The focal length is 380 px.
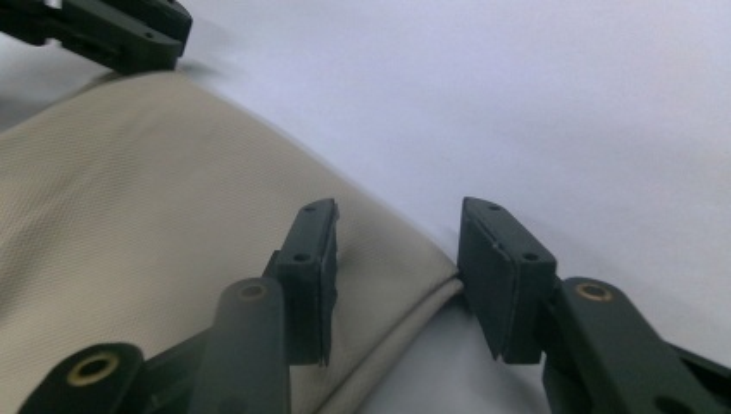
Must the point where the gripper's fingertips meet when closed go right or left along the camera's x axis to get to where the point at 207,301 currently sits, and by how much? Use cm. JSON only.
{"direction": "left", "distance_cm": 5.0}

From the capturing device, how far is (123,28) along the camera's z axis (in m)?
0.145

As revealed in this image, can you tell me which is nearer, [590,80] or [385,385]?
[385,385]

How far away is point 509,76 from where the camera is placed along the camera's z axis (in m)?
0.144

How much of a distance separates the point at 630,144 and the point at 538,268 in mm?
82

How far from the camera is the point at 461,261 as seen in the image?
0.090m

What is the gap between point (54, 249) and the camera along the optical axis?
0.359 ft

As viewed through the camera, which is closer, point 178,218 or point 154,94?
point 178,218

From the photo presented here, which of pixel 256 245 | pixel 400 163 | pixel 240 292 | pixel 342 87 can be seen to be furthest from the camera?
pixel 342 87

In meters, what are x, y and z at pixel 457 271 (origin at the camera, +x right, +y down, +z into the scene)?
(0.022, 0.016, 0.089)

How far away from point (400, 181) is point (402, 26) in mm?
88

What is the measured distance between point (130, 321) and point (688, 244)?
14.9 cm

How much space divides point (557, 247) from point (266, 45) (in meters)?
0.151

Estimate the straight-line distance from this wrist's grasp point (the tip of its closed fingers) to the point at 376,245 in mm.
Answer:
18

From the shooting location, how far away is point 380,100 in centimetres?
14.6

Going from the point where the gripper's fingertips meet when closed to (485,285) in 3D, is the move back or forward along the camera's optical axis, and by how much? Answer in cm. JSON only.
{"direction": "back", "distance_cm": 3.4}

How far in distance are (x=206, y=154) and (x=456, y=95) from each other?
0.094 m

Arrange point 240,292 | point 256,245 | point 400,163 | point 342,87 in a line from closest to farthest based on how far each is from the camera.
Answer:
point 240,292, point 256,245, point 400,163, point 342,87

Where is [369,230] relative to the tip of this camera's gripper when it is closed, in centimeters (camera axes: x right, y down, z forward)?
(-0.8, 0.0, -1.5)

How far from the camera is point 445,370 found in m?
0.091

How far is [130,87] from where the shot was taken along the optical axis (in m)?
0.149

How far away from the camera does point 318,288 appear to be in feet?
0.227

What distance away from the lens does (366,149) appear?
13.4 centimetres

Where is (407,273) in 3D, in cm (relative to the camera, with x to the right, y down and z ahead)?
(1.0, 1.6, 9.0)

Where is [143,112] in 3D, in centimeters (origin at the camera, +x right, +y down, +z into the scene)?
(-8.3, -3.5, 14.1)

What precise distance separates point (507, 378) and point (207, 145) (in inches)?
4.62
